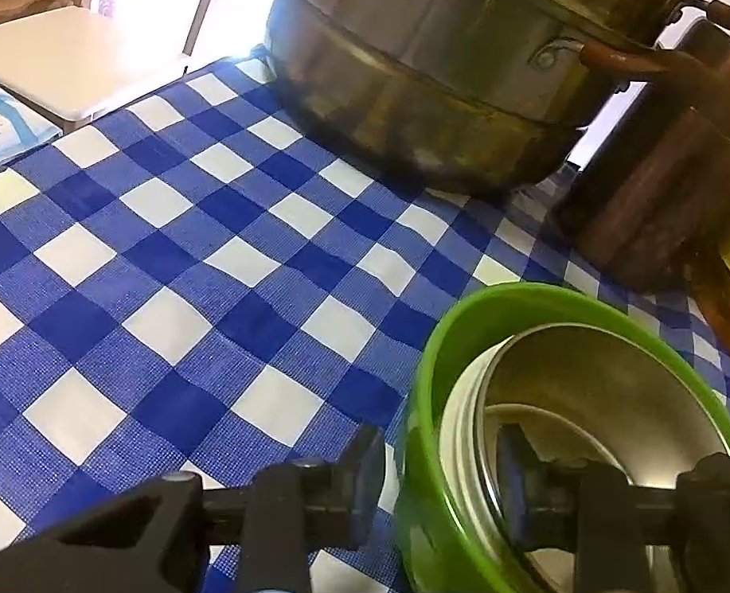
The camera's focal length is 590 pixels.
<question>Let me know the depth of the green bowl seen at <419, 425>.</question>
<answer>13.9 centimeters</answer>
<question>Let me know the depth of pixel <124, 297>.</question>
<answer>23.1 centimeters</answer>
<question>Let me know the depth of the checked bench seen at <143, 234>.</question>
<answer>26.0 centimeters</answer>
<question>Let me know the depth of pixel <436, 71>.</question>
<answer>32.3 centimeters</answer>
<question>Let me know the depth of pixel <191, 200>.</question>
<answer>28.9 centimeters</answer>
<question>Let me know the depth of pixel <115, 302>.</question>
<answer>22.8 centimeters</answer>
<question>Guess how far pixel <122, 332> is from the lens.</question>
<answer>21.9 centimeters</answer>
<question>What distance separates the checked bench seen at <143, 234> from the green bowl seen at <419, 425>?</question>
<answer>17.7 centimeters</answer>
